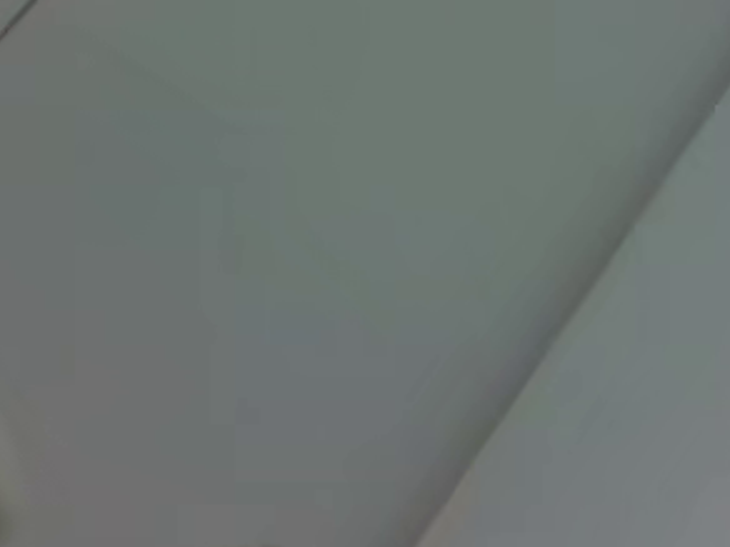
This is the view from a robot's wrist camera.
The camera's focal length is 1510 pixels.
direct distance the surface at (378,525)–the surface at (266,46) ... 27.8 cm
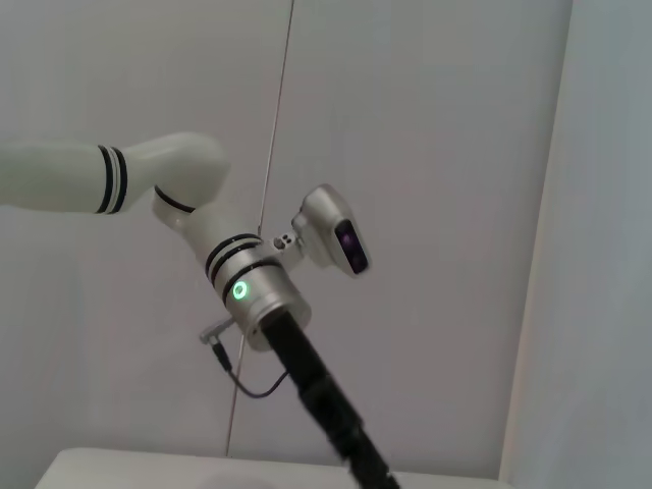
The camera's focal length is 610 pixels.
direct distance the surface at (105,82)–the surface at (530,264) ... 56.5 cm
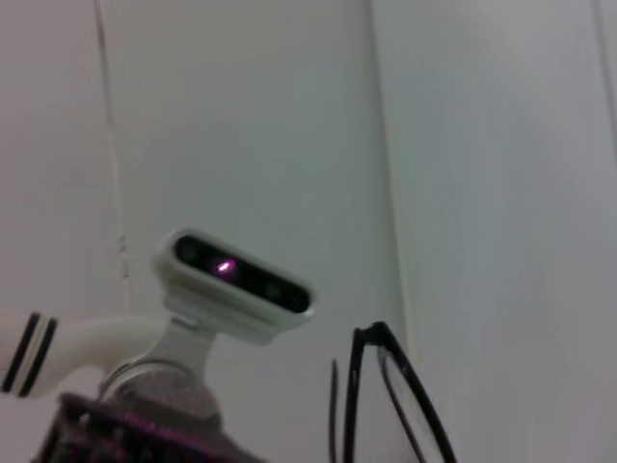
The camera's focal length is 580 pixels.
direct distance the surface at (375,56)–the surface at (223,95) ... 17.3 cm
